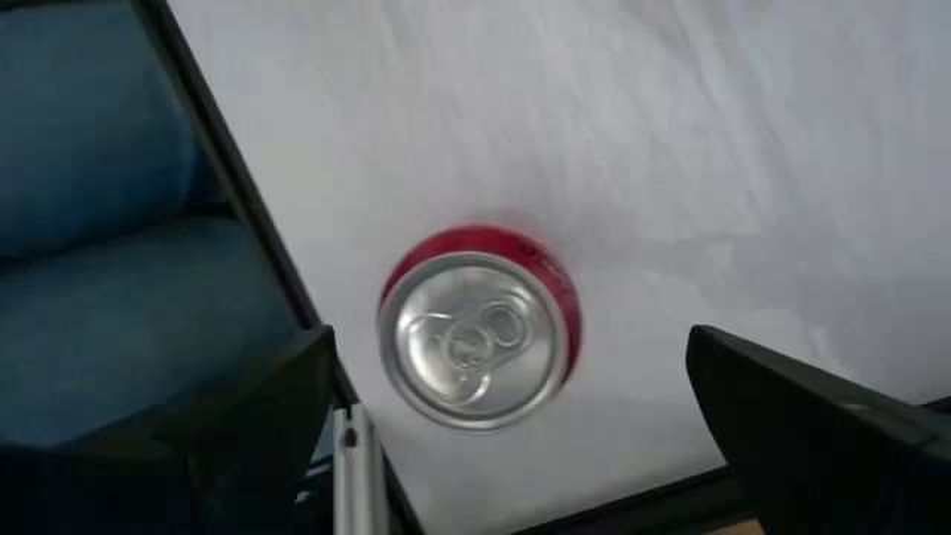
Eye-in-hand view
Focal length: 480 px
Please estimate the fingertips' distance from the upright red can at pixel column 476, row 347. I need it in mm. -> 31 mm
